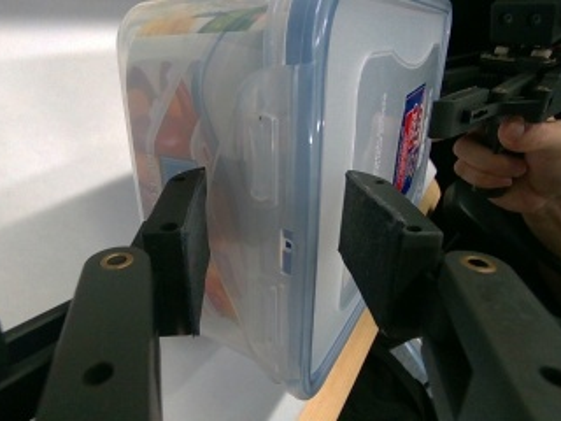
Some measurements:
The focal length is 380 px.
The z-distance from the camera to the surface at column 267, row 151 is 10 cm.
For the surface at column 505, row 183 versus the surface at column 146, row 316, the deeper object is the surface at column 505, row 183.
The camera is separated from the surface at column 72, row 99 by 17 cm.
